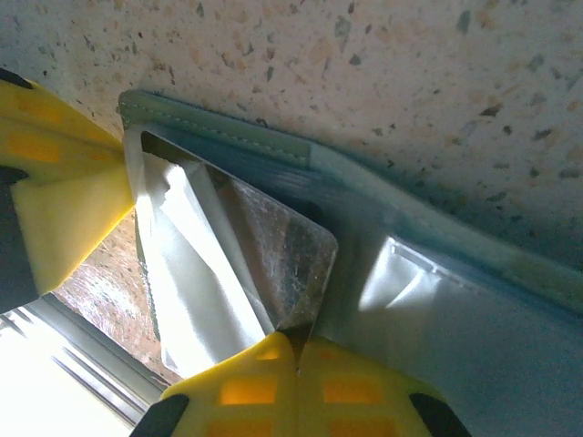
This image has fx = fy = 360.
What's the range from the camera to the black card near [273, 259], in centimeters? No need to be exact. 9 centimeters.
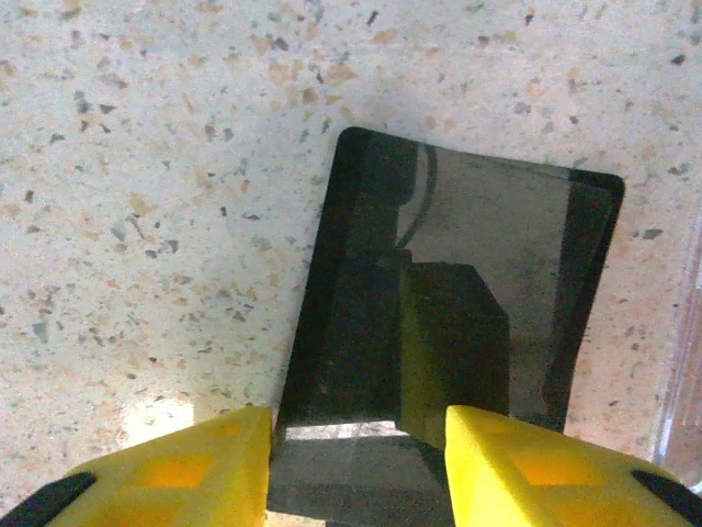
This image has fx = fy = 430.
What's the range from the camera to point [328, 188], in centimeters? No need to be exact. 8 centimeters.
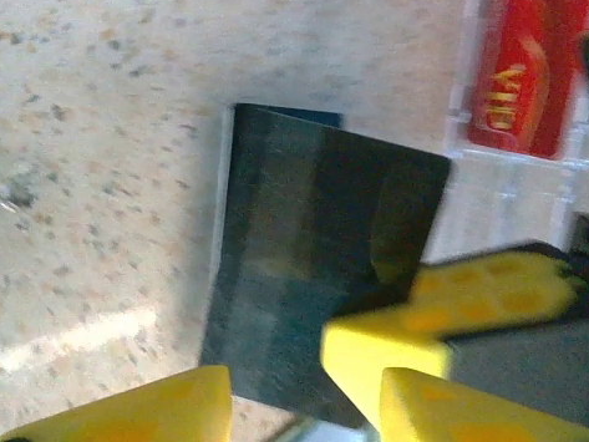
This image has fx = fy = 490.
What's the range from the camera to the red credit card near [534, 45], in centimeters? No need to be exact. 21 centimeters.
